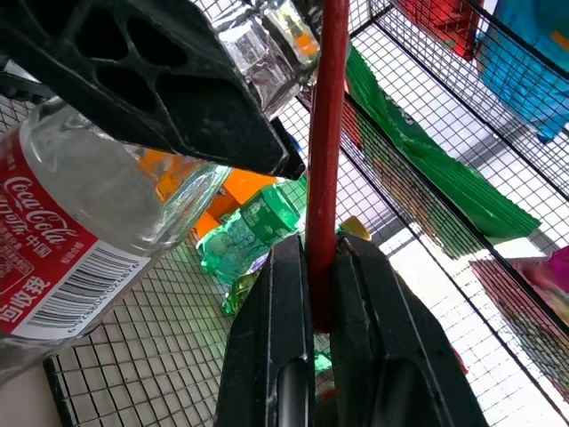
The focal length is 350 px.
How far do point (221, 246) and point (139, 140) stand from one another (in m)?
0.334

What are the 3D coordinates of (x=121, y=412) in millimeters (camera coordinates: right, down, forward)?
(-81, 99, 174)

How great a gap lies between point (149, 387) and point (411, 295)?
18.7 cm

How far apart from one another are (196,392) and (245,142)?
0.705ft

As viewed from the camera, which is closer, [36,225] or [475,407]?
[475,407]

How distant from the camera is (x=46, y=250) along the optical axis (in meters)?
0.093

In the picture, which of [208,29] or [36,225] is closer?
[208,29]

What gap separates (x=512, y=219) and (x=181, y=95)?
0.186 metres

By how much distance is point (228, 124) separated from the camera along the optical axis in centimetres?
6.9

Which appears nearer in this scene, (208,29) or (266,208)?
(208,29)

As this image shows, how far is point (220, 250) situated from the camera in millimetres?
394

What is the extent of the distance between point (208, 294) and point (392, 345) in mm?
317

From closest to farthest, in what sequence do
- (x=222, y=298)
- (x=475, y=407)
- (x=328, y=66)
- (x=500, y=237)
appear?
(x=475, y=407)
(x=328, y=66)
(x=500, y=237)
(x=222, y=298)

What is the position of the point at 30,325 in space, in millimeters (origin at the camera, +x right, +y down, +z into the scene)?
(-73, 32, 100)

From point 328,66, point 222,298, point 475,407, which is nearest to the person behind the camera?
point 475,407

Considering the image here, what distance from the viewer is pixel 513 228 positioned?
0.185m

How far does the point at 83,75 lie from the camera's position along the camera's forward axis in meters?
0.062

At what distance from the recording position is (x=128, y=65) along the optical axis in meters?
0.061

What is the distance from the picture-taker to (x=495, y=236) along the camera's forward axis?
0.636 ft

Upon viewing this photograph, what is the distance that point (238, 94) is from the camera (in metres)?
0.069

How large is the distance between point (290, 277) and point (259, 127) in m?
0.031

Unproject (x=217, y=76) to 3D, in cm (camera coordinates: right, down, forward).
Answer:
(-1.2, -2.6, 6.5)

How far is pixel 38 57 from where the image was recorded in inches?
2.44
